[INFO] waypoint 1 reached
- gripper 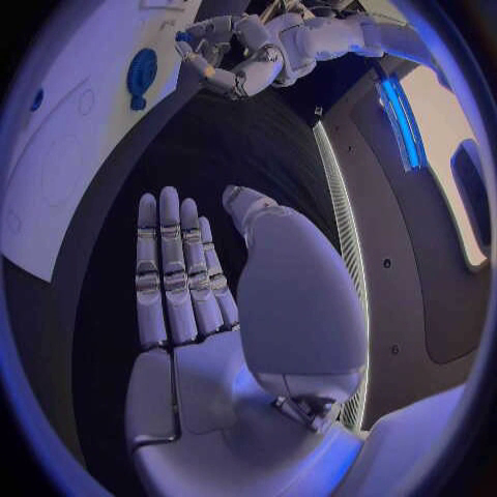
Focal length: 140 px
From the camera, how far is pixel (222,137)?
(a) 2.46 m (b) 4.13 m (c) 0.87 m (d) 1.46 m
c

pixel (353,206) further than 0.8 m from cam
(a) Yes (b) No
a

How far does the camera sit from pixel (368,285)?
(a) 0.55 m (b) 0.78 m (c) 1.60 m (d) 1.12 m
d

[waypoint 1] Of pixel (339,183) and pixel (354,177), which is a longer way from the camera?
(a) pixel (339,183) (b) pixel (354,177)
a

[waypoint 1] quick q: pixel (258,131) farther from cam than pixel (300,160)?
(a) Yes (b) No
b

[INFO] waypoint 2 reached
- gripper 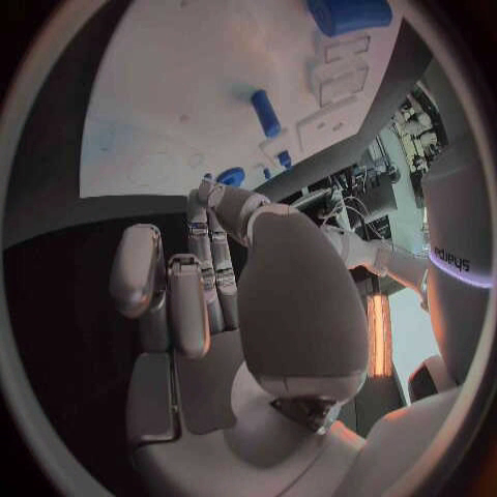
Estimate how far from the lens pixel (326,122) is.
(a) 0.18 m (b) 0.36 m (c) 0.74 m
a

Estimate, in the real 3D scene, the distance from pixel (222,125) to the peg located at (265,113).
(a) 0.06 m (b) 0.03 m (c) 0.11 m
a

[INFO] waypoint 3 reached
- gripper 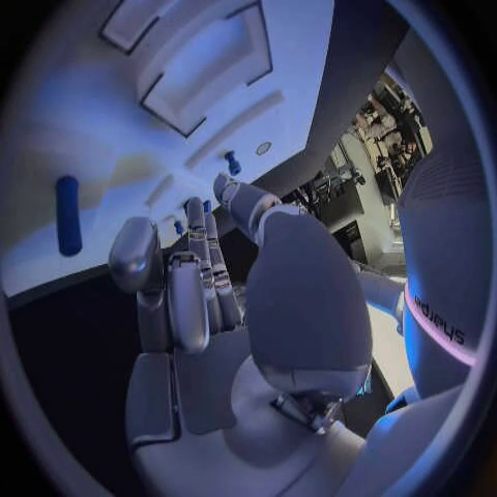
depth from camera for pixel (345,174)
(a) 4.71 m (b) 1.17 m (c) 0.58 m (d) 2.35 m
b

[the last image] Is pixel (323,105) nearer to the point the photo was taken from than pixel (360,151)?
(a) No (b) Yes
b

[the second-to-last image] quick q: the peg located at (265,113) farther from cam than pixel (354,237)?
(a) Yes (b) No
b

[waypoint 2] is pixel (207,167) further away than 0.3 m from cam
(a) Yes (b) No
b

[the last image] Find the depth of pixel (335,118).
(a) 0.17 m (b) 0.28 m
a

